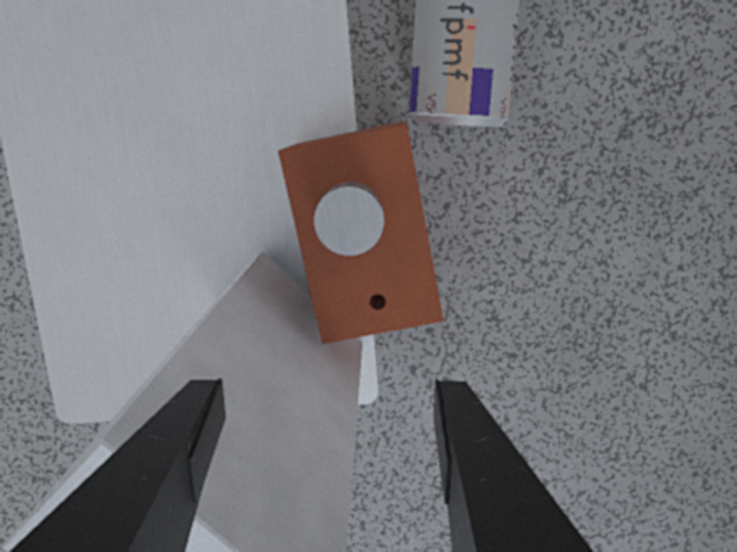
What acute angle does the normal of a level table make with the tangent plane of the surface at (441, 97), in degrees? 63°.
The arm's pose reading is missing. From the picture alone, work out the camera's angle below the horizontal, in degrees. 76°.
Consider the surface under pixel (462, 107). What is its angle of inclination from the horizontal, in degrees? 2°.
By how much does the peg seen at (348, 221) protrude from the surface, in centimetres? 2.1 centimetres.
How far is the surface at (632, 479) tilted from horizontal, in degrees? 0°.
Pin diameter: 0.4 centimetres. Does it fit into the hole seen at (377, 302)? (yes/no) Yes.
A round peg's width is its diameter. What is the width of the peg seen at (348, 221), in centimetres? 3.1 centimetres.
